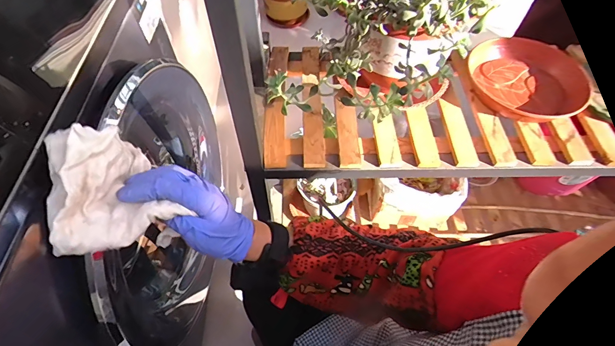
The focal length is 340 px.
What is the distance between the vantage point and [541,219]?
1002mm

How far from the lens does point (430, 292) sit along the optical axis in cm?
36.0

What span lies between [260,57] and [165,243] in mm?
266

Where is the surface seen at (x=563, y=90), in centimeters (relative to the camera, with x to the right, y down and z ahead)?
(39.2, -12.7, 52.6)

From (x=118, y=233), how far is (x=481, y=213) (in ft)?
3.08

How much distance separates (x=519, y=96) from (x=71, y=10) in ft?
2.09

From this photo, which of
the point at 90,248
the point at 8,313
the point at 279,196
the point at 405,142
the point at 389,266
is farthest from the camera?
the point at 279,196

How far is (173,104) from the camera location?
2.285ft

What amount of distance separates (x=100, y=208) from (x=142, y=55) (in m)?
0.34

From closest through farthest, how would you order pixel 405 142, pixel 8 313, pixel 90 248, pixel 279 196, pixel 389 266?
pixel 90 248, pixel 389 266, pixel 405 142, pixel 8 313, pixel 279 196

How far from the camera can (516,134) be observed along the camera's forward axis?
514 mm

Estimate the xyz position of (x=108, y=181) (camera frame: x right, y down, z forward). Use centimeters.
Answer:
(-20.6, 0.9, 35.5)

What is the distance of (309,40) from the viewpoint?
5.700 feet

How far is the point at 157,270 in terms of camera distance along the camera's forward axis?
2.052 ft

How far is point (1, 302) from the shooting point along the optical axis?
1.933ft

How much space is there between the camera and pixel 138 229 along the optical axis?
339mm

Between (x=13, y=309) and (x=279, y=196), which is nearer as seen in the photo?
(x=13, y=309)

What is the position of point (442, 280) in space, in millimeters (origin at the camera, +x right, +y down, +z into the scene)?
(137, 109, 348)

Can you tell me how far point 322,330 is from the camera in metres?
0.53

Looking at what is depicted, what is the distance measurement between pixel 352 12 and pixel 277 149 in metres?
0.20

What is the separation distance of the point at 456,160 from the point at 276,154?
0.810 feet

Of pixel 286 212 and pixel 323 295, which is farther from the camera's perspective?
pixel 286 212

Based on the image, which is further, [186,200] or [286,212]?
[286,212]
